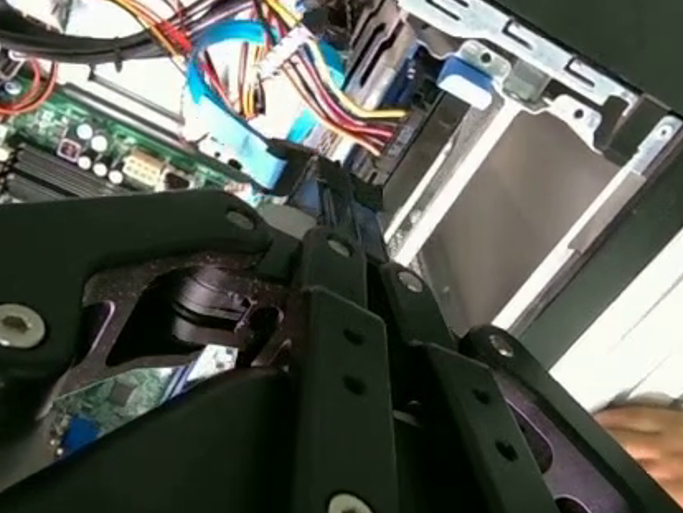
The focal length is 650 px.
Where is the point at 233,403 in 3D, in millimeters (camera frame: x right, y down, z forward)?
(-14, 18, 81)

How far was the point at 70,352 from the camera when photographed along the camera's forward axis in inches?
2.71

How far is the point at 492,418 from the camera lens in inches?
3.61

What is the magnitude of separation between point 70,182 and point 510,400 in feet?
1.041

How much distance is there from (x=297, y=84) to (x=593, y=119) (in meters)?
0.096

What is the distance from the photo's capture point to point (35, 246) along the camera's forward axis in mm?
79

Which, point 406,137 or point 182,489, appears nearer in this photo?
point 182,489

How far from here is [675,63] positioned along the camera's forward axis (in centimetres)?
19.0

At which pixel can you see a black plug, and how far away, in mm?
(282,162), 160 mm

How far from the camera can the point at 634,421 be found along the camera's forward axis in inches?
18.29

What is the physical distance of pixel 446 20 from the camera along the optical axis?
7.32 inches

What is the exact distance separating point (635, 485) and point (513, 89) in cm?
14.7

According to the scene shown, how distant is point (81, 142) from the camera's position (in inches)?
14.04

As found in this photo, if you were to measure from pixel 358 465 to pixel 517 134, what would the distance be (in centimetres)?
29.9

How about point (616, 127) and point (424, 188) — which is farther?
point (424, 188)

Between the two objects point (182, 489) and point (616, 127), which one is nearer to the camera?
point (182, 489)

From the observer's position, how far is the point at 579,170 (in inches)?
10.50

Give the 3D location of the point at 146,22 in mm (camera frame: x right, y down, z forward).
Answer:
(-82, -98, 267)
